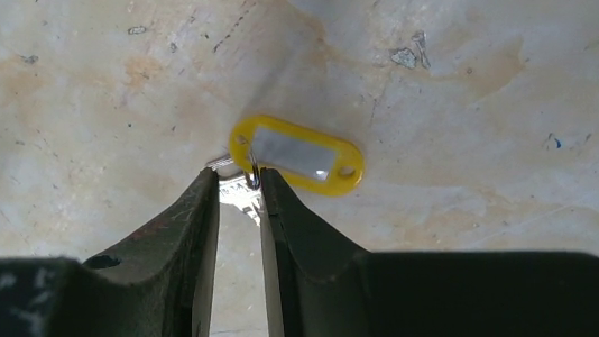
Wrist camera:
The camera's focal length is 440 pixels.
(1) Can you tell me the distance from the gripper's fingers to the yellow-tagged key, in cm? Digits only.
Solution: 2.8
